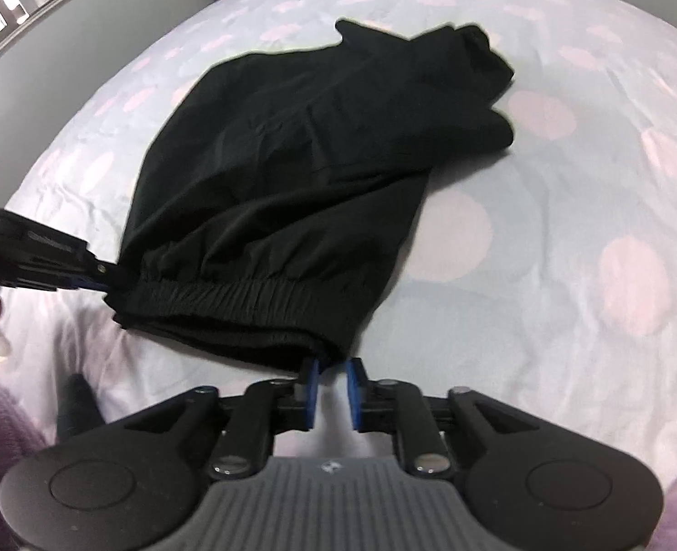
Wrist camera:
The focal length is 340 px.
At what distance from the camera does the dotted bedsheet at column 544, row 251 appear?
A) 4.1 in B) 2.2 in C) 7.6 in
C
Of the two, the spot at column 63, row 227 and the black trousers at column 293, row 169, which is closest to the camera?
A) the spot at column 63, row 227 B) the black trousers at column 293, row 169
B
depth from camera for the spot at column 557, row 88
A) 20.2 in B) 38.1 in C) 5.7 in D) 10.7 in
D
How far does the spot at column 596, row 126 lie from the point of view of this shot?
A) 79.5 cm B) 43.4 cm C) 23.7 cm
C
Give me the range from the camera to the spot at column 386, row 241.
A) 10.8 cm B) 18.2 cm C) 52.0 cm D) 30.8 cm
B
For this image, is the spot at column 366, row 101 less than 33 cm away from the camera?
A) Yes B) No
A
